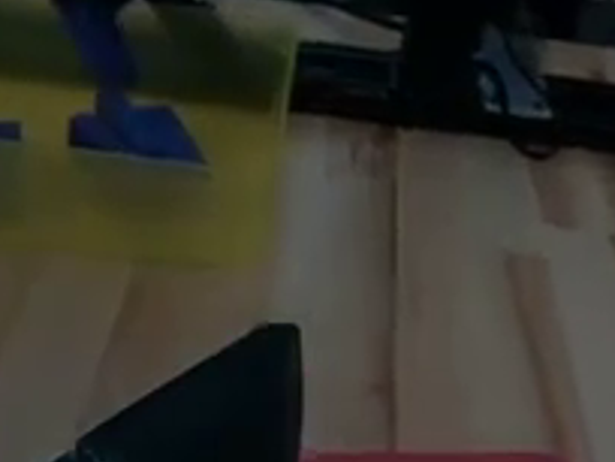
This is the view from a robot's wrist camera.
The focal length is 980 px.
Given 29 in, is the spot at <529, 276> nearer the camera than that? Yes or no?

yes

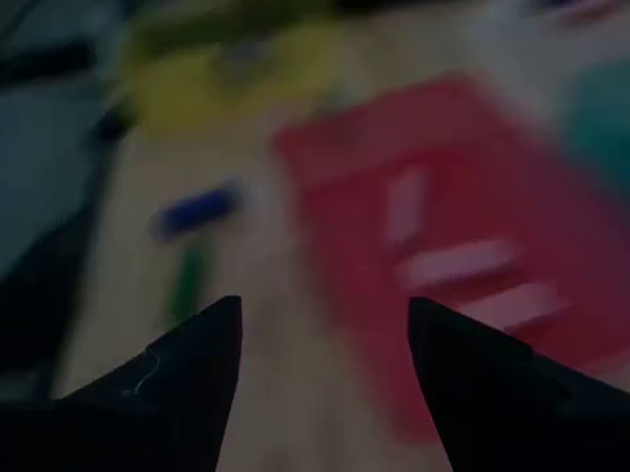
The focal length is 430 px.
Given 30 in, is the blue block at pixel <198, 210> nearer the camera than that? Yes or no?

yes

